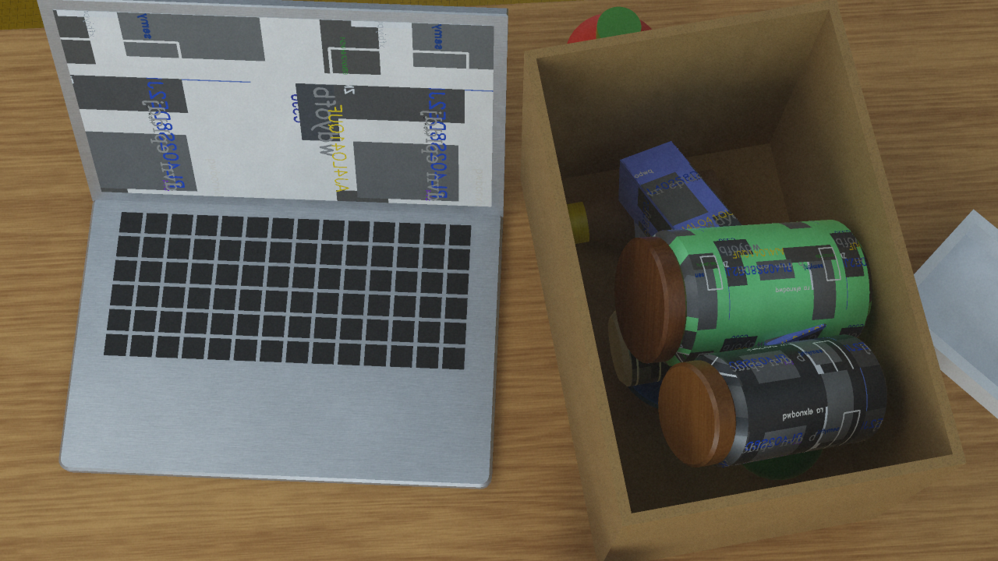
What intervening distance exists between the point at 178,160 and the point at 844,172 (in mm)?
473

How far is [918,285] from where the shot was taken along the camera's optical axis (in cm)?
109.8

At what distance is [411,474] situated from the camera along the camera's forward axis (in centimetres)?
104.8

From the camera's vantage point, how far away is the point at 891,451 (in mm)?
957

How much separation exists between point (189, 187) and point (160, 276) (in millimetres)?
69

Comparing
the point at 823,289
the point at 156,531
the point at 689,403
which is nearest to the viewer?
the point at 689,403

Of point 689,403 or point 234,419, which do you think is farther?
point 234,419

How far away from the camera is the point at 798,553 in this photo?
1042 millimetres

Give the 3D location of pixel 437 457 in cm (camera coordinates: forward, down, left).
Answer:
(105.1, 12.7, 4.4)

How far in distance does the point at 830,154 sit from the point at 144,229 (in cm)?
50.4

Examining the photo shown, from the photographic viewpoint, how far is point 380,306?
1.084 m

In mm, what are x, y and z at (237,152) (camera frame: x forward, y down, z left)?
(1067, -93, 189)

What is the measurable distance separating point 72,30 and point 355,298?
273mm

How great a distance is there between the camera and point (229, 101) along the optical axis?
1030 mm

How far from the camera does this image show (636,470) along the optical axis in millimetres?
1057

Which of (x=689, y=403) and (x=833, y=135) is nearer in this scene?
(x=689, y=403)

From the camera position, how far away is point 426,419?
41.72 inches
